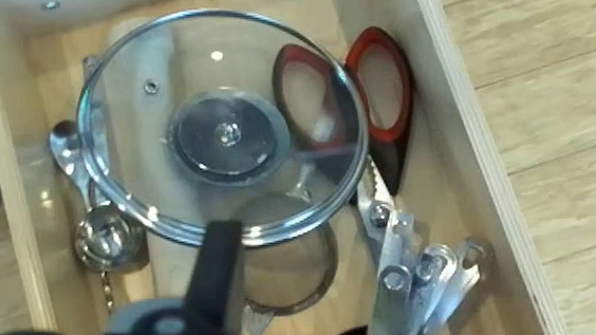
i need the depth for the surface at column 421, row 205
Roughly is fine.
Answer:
About 20 inches.
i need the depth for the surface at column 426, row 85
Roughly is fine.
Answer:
About 19 inches.
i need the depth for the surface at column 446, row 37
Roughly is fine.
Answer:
About 18 inches.
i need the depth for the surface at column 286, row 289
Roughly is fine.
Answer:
About 20 inches.
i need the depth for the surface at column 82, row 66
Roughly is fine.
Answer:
About 21 inches.
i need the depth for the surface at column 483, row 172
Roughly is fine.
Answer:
About 17 inches.
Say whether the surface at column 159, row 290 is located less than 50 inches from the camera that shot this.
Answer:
Yes.
